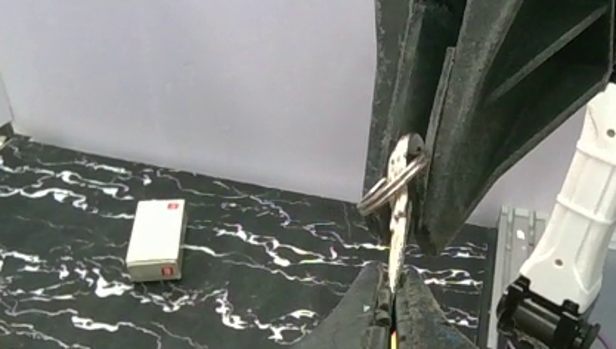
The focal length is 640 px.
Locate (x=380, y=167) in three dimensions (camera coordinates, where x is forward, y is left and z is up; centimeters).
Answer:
(15.3, -1.8, 0.2)

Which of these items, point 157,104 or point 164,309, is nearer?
point 164,309

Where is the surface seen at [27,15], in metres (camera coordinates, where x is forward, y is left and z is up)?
(0.922, 0.370, 0.211)

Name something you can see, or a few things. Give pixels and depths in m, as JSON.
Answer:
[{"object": "small silver metal key", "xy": [396, 237], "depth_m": 0.144}]

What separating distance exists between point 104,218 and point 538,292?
0.560 m

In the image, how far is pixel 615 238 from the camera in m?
0.821

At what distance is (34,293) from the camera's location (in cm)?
74.9

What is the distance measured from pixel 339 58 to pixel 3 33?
0.482 meters

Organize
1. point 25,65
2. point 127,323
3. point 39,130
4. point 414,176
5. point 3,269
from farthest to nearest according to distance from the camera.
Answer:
point 39,130 > point 25,65 > point 3,269 > point 127,323 > point 414,176

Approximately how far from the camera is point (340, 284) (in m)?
0.755

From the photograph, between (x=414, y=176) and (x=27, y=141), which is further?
(x=27, y=141)

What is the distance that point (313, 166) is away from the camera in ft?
2.972

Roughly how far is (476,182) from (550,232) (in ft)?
1.381

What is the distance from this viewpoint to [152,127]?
960 millimetres

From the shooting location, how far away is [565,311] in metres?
0.532

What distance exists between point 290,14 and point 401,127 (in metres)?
0.665

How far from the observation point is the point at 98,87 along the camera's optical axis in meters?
0.951

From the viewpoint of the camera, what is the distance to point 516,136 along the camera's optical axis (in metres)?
0.163
